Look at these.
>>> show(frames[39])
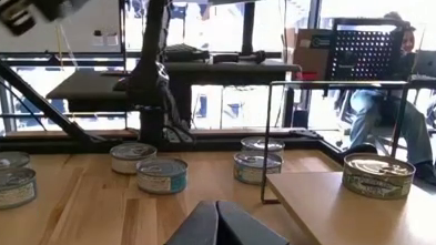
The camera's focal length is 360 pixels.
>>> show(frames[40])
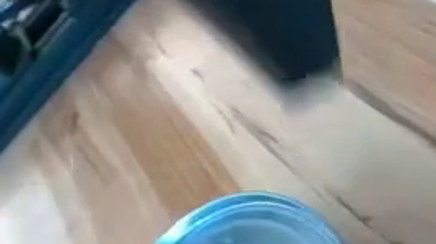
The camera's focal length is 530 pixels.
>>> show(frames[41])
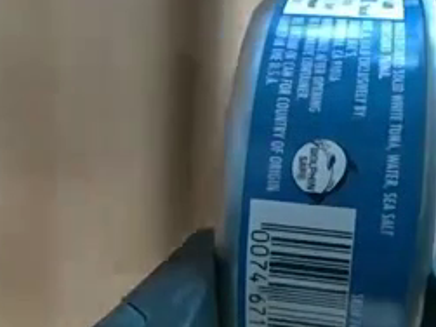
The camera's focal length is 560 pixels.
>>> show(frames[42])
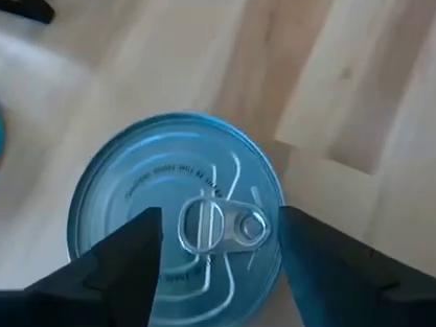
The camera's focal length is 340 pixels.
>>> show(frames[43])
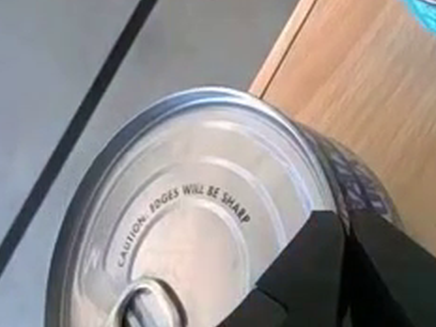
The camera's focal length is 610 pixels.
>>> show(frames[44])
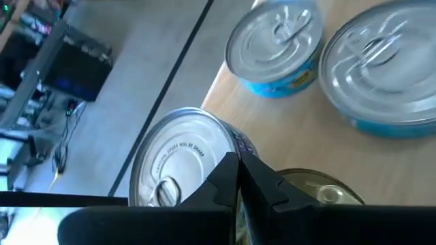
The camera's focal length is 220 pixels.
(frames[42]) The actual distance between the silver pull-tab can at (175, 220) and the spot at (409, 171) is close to 3.8 in.
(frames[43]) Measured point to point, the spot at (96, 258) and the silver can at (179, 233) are 1.0 in apart.
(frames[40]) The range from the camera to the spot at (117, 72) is 9.3 in.
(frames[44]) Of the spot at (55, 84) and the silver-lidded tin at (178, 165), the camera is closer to the silver-lidded tin at (178, 165).
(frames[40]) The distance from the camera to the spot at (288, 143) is 6.2 in.
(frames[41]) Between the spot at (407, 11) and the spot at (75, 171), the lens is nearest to the spot at (407, 11).
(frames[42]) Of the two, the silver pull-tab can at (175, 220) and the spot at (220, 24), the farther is the spot at (220, 24).
